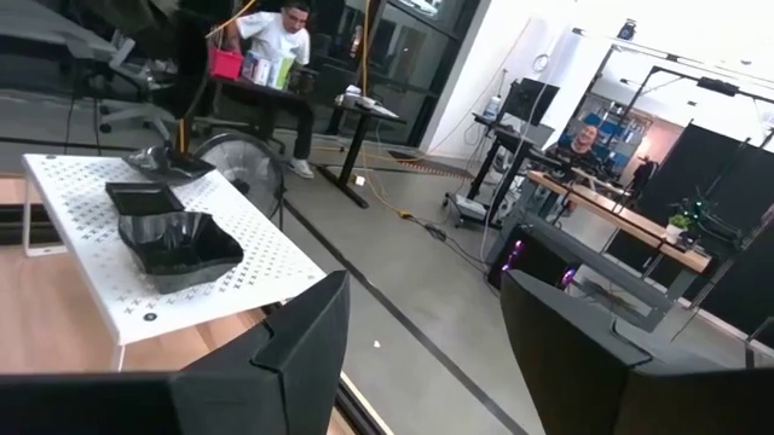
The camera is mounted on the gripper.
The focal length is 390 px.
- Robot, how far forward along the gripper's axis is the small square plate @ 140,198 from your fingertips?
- 0.314 m.
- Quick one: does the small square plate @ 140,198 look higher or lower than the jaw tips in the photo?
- Higher.
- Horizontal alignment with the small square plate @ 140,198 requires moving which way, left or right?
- Left.
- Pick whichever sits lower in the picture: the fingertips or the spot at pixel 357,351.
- The spot at pixel 357,351.
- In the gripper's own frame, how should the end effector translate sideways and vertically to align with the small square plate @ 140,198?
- Left: 0.292 m and down: 0.077 m.
